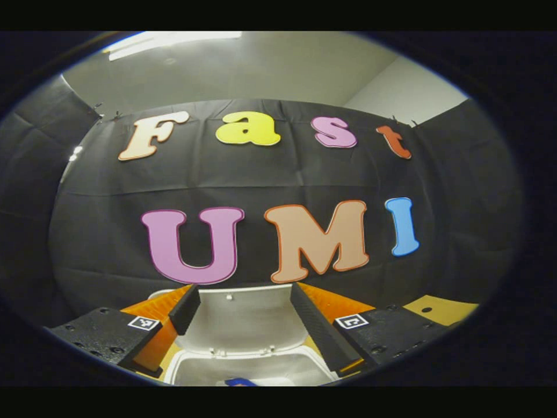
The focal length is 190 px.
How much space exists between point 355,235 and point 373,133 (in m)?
0.550

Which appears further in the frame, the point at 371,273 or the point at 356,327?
the point at 371,273

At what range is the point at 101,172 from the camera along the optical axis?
17.88 inches

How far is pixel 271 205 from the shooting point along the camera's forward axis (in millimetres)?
545

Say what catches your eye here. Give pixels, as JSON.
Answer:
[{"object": "raised lid", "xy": [246, 316]}]

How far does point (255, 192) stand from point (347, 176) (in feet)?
1.096

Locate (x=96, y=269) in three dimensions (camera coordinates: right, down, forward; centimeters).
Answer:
(-63.4, 25.3, 36.7)

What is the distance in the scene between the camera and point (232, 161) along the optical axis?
0.560m

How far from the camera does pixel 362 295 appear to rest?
562mm

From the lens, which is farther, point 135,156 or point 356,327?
point 135,156

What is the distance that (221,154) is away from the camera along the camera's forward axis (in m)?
0.560

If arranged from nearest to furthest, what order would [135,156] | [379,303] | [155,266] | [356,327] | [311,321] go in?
[356,327] < [311,321] < [155,266] < [135,156] < [379,303]

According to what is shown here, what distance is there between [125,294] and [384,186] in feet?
3.447

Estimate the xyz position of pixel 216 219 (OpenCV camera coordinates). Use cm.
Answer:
(-17.9, 3.6, 50.9)

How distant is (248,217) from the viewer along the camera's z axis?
1.728ft

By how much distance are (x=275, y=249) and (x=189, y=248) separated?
0.257m

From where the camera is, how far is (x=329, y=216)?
0.568m

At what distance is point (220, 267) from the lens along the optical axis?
0.486m
